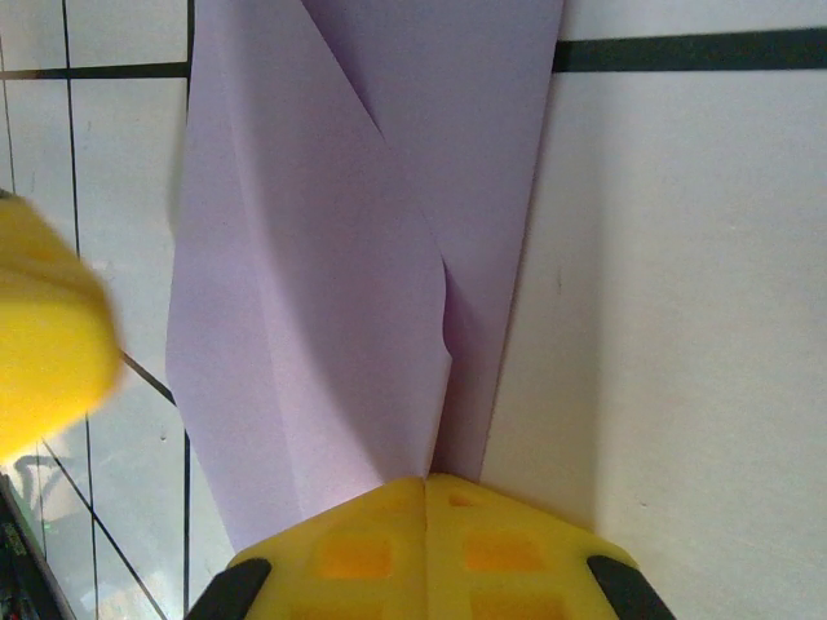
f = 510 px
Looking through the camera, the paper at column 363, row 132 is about 9 centimeters away.
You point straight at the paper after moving 1 centimeter to the left and 6 centimeters up.
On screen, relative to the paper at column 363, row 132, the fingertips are lower.
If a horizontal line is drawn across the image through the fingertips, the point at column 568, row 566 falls below it.
